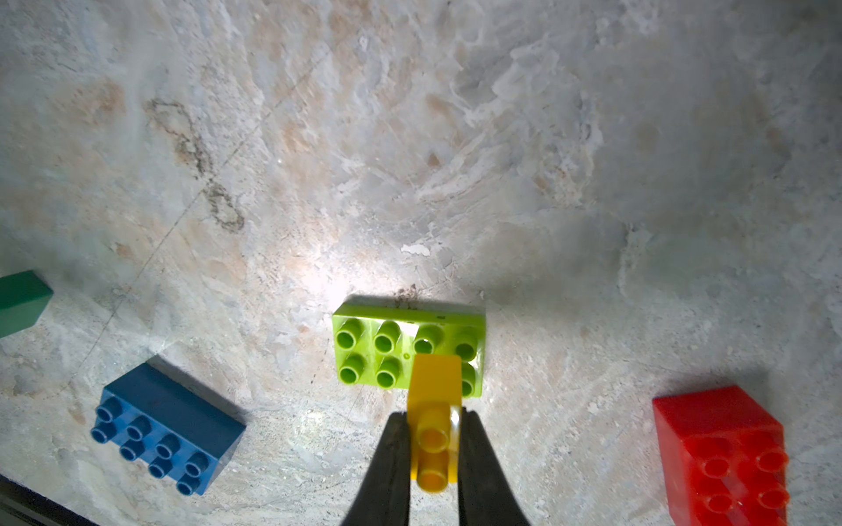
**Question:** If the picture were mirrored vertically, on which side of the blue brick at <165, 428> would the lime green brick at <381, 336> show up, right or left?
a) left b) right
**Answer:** b

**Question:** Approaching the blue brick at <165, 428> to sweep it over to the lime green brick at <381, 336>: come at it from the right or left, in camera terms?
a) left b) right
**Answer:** a

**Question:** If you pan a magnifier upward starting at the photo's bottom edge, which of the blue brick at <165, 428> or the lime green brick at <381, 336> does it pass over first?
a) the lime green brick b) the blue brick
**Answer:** b

